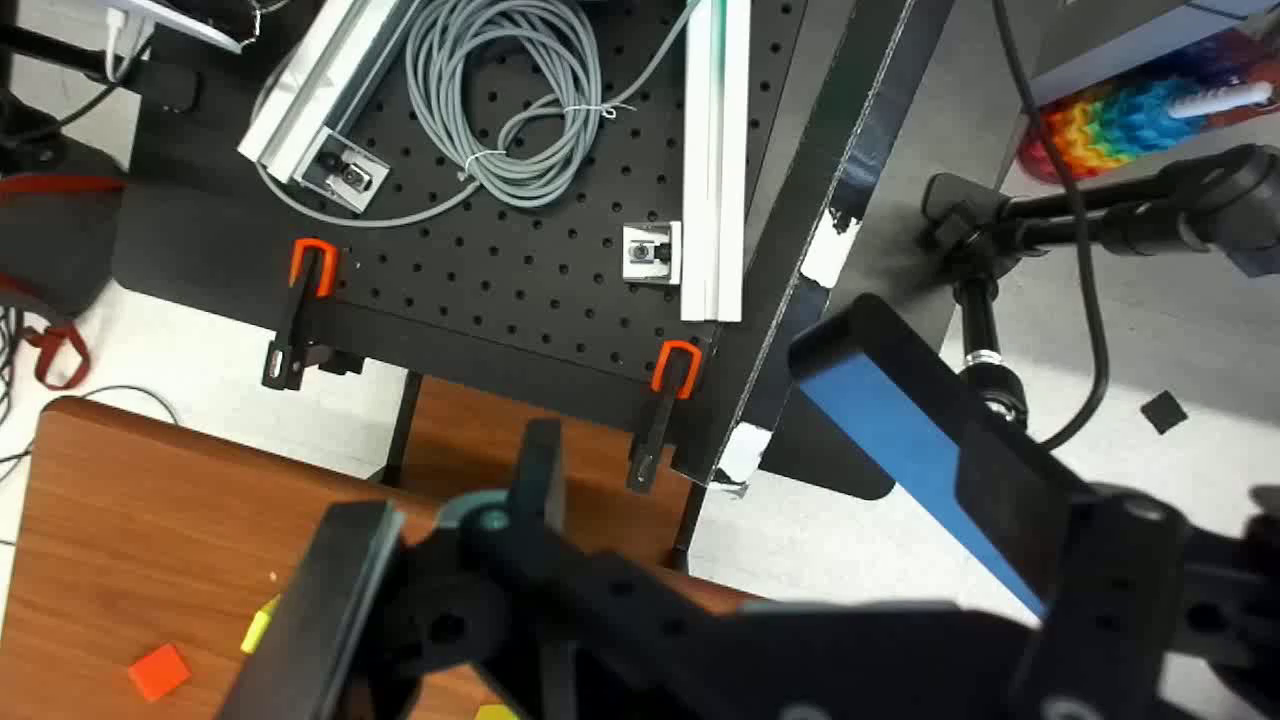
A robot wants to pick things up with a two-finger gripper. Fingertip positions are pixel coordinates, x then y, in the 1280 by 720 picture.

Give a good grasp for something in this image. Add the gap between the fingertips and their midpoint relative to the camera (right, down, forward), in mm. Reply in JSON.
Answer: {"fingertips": [[270, 314], [344, 321]], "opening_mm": 56, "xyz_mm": [-240, -32, 529]}

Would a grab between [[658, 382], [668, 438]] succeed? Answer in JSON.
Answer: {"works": false, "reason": "too_narrow"}

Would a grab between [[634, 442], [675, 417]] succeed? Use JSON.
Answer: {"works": false, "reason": "finger_hits_object"}

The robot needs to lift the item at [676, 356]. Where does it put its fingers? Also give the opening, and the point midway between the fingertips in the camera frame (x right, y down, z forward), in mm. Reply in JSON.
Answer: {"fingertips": [[641, 404], [684, 417]], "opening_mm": 32, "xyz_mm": [16, 34, 518]}

